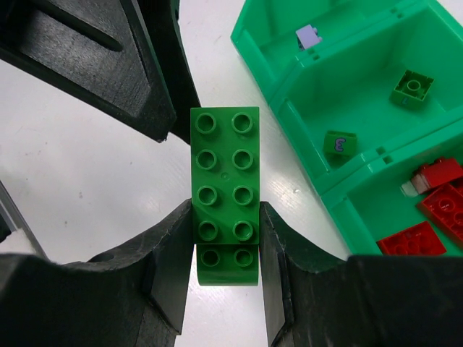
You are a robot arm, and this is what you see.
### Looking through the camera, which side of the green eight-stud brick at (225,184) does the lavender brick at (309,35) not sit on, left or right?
Left.

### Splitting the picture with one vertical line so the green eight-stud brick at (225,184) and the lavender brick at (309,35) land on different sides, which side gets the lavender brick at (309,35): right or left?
Right.

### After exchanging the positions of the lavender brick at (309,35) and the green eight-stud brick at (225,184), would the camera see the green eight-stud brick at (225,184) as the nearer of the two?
No.

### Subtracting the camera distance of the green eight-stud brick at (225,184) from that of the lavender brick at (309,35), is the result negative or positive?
Positive.

